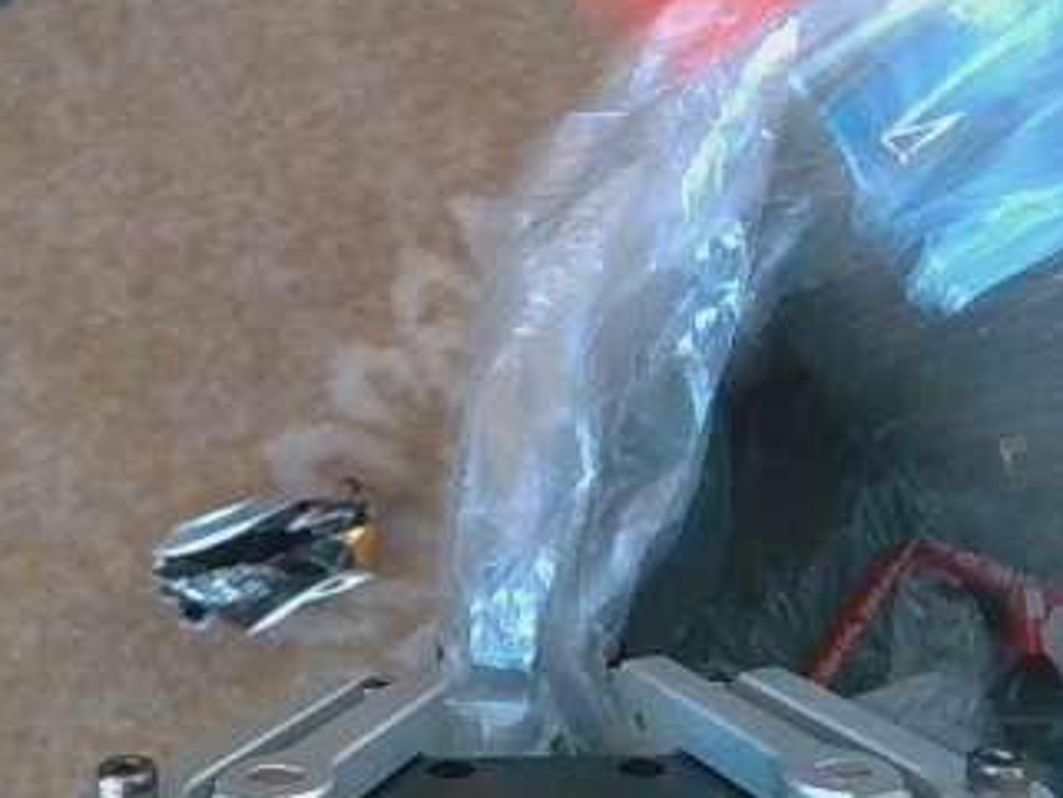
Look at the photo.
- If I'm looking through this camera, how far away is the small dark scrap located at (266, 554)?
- Roughly 44.7 centimeters.
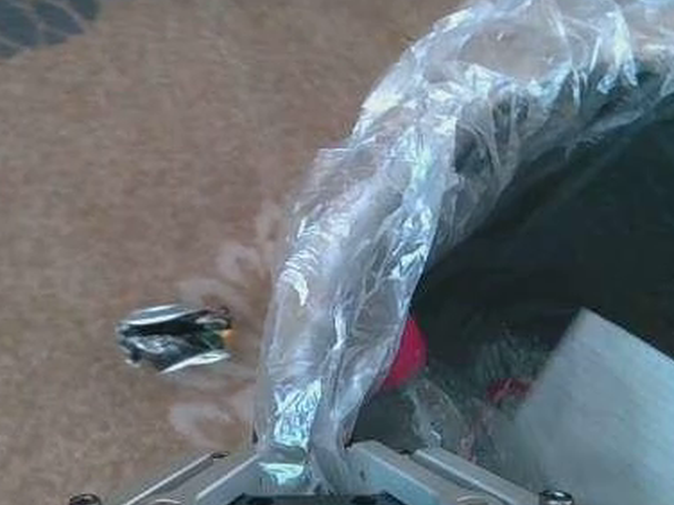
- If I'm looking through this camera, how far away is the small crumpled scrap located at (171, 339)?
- Roughly 46.6 centimeters.
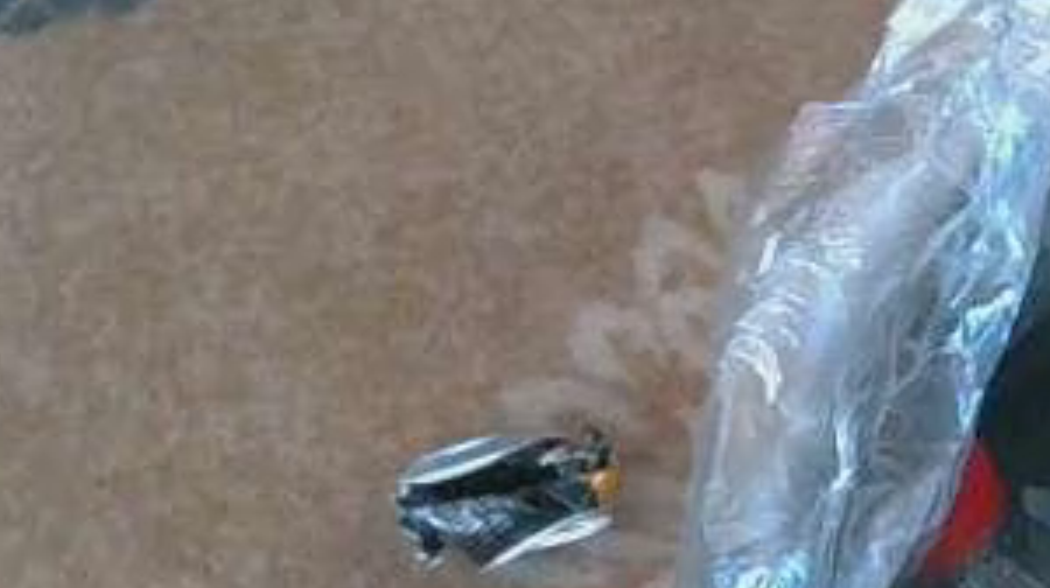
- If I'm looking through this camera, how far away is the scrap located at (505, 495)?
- Roughly 47.6 centimeters.
